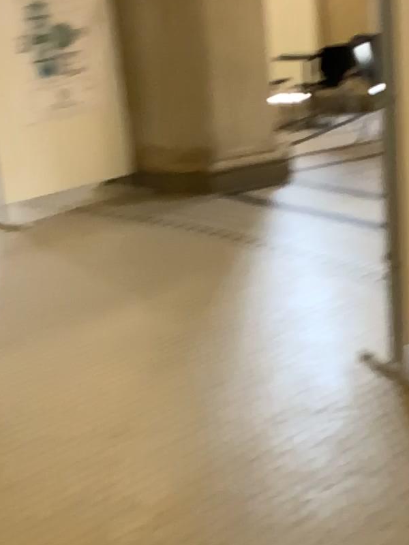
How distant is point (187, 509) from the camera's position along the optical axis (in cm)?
319

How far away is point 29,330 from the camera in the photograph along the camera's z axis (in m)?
4.96

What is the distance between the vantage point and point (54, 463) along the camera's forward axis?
3602 mm

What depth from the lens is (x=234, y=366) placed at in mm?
4344

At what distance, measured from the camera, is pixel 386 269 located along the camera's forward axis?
4043 mm
